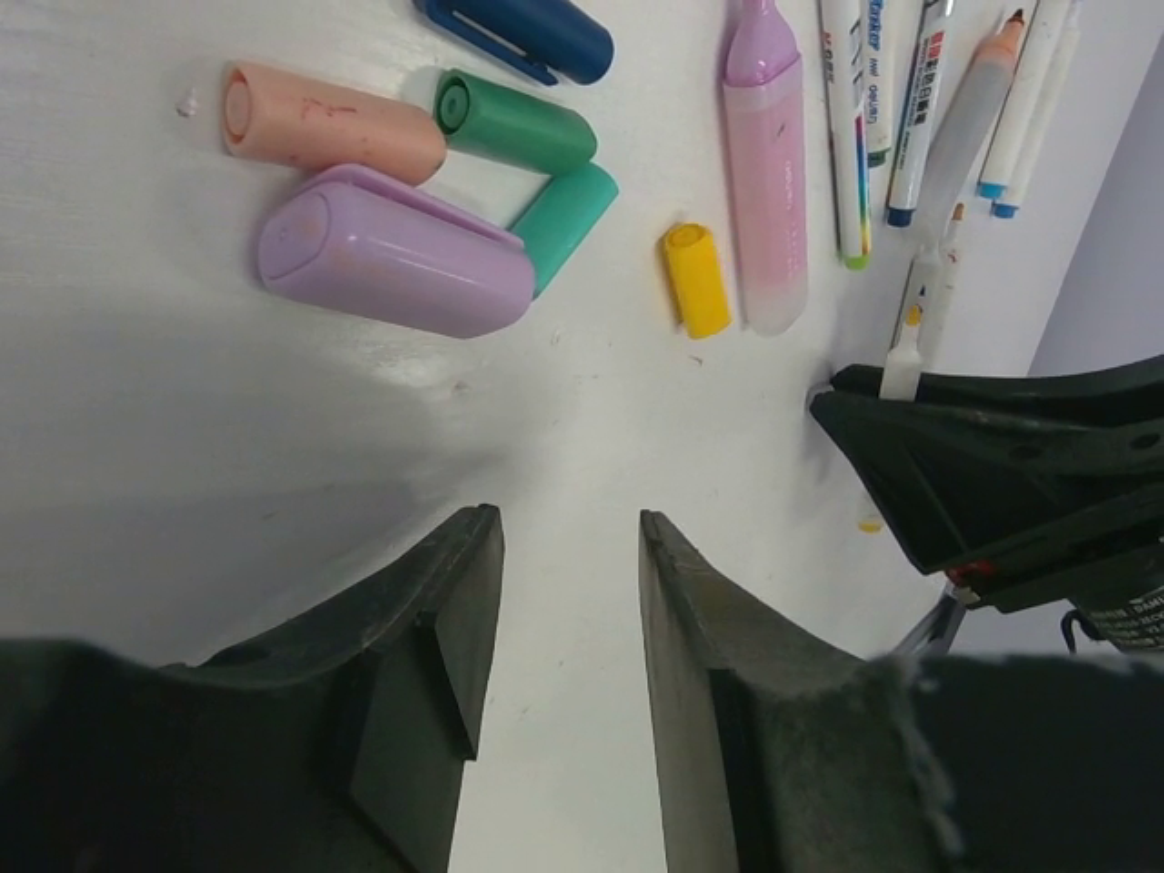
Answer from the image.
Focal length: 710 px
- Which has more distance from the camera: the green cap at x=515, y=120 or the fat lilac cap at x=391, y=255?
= green cap
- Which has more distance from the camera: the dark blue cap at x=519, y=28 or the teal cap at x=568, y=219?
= teal cap
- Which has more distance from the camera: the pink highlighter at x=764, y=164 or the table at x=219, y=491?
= pink highlighter
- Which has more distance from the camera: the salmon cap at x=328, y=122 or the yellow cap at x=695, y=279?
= yellow cap
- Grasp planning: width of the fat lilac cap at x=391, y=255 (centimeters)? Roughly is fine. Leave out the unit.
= 2
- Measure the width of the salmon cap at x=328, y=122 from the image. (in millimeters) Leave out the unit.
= 12
